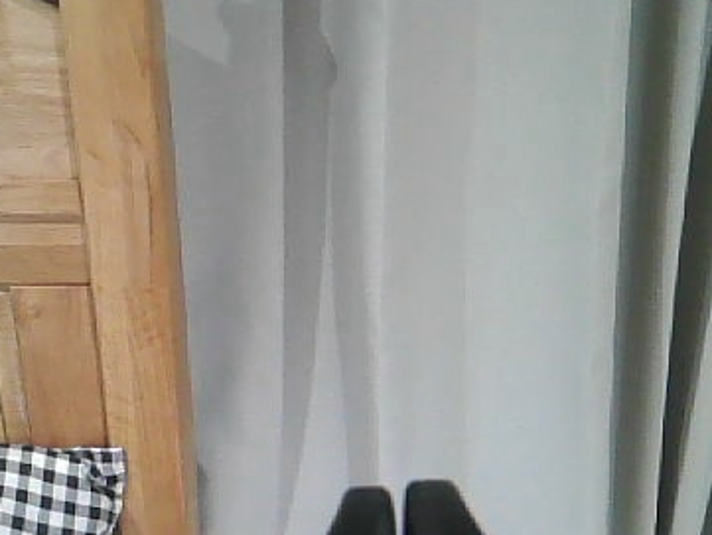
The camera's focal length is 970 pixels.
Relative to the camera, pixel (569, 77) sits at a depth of 84.6 cm.
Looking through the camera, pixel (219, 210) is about 89.9 cm away.
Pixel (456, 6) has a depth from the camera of 84.4 cm.
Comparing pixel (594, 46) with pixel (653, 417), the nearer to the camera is pixel (594, 46).
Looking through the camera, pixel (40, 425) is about 83.1 cm away.
